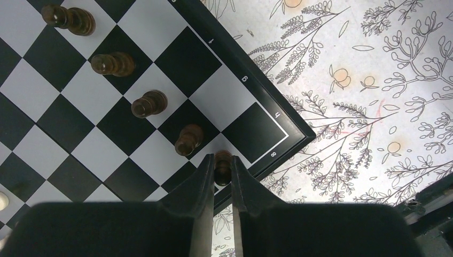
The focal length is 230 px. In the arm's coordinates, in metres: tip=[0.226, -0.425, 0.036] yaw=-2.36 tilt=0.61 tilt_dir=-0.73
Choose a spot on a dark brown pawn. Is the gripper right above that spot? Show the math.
Dark brown pawn: pixel (223, 163)
Spot straight below the gripper: (224, 160)
Error right in the picture ≈ 0.000 m
Error up in the picture ≈ 0.001 m
Picture right, in the arm's axes = (cos(yaw), sin(yaw)) = (cos(-2.36), sin(-2.36)) = (-0.710, -0.704)
Picture up, in the arm's axes = (-sin(yaw), cos(yaw)) = (0.704, -0.710)
Move = error right × picture right + error up × picture up = 0.000 × (-0.710, -0.704) + 0.001 × (0.704, -0.710) = (0.001, -0.001) m
Target = tip + move = (0.226, -0.425) + (0.001, -0.001) = (0.227, -0.426) m
Length of the move = √(0.001² + (-0.001)²) = 0.001 m
Lined up (within 0.02 m)? 0.001 < 0.02, so yes
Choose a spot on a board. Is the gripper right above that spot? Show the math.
Board: pixel (250, 91)
Spot straight below the gripper: (224, 160)
Error right in the picture ≈ 0.017 m
Error up in the picture ≈ 0.042 m
Picture right, in the arm's axes = (cos(yaw), sin(yaw)) = (cos(-2.36), sin(-2.36)) = (-0.710, -0.704)
Picture up, in the arm's axes = (-sin(yaw), cos(yaw)) = (0.704, -0.710)
Move = error right × picture right + error up × picture up = 0.017 × (-0.710, -0.704) + 0.042 × (0.704, -0.710) = (0.017, -0.042) m
Target = tip + move = (0.226, -0.425) + (0.017, -0.042) = (0.243, -0.467) m
Length of the move = √(0.017² + (-0.042)²) = 0.045 m
Lined up (within 0.02 m)? 0.045 ≥ 0.02, so no
